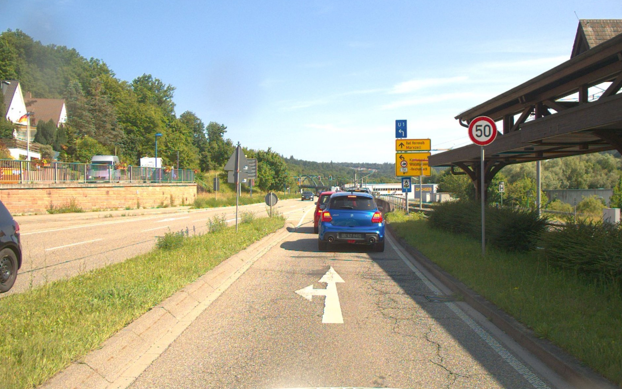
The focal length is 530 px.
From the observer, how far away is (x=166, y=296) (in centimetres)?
666

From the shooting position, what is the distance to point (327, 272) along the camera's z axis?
9758 millimetres

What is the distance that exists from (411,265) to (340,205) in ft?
10.8

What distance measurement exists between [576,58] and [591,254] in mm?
5738

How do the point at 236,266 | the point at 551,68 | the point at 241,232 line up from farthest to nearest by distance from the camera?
the point at 241,232 → the point at 551,68 → the point at 236,266

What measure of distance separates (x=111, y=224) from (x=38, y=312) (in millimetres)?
16447

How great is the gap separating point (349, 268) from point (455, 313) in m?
3.76

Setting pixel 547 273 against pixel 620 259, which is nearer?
pixel 620 259

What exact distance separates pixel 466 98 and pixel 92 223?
16.3 meters

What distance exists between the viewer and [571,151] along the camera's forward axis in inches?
655

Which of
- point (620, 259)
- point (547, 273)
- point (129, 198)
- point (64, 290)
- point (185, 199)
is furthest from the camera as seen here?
point (185, 199)

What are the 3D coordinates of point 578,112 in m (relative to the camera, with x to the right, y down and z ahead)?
(5.08, -1.49, 10.03)

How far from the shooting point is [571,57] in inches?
481

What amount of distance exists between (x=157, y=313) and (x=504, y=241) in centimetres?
892

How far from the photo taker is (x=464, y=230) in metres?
16.0

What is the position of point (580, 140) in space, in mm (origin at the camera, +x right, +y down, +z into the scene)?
(6742, -1285, 13218)

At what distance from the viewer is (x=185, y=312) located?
21.0 feet

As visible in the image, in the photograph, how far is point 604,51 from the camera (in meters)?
11.4

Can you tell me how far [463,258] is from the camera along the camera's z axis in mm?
10543

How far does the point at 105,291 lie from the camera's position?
21.3 ft

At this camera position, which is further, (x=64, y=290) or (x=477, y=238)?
(x=477, y=238)

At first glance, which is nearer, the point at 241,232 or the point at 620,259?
the point at 620,259

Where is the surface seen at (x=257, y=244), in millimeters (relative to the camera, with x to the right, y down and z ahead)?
(-1373, 1214, 13573)
